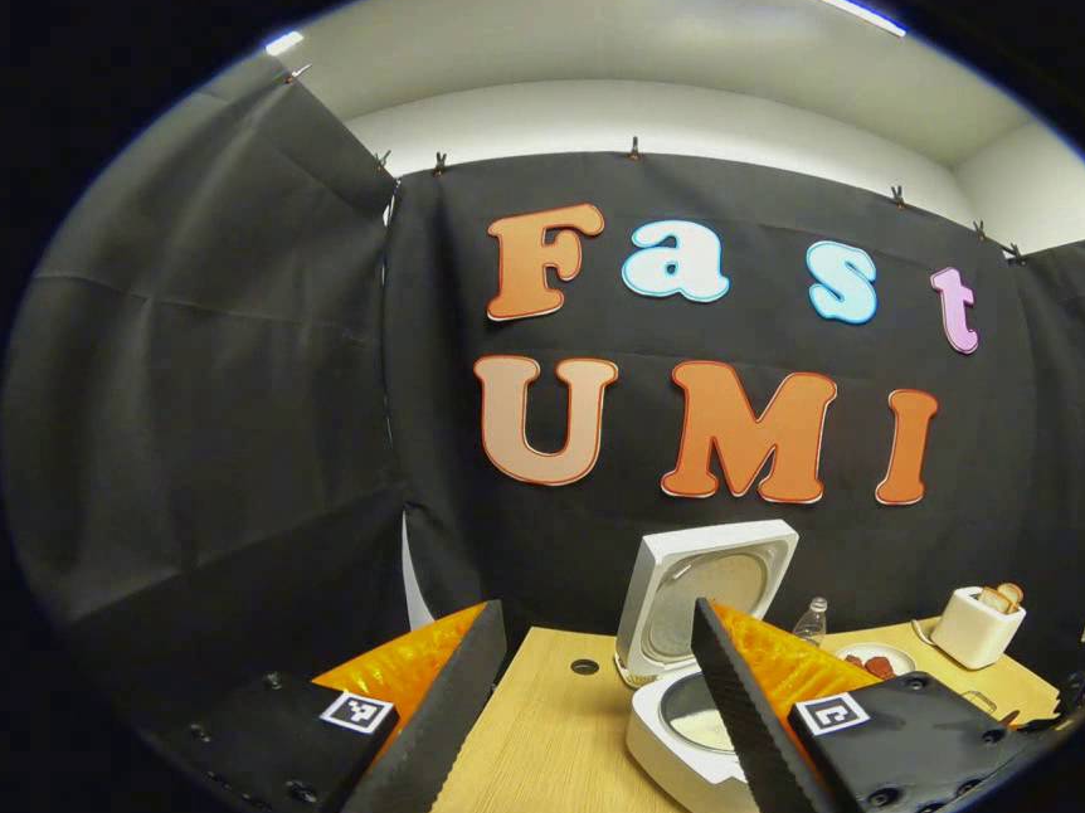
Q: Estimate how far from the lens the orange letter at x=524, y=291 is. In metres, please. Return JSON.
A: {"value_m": 0.809}
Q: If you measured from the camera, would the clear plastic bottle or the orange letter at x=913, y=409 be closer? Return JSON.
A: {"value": "clear plastic bottle"}
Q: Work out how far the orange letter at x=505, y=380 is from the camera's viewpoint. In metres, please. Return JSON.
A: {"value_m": 0.843}
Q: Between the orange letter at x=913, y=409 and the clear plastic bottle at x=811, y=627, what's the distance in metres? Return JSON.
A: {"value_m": 0.596}
